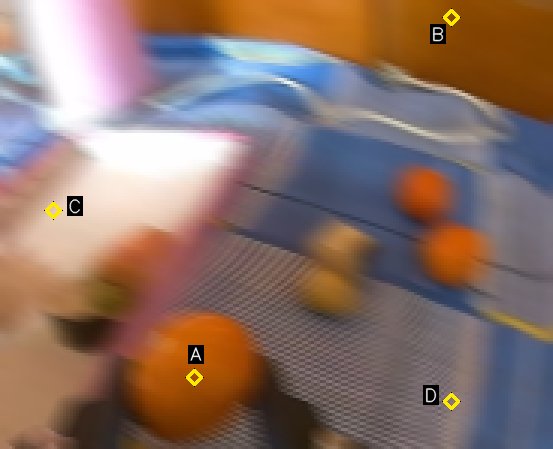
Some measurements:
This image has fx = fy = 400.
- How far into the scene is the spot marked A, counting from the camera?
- 3.6 inches
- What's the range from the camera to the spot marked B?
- 15.5 inches
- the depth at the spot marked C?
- 11.6 inches
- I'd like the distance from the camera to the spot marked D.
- 6.9 inches
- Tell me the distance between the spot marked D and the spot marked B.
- 16.2 inches
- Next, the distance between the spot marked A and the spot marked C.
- 10.5 inches
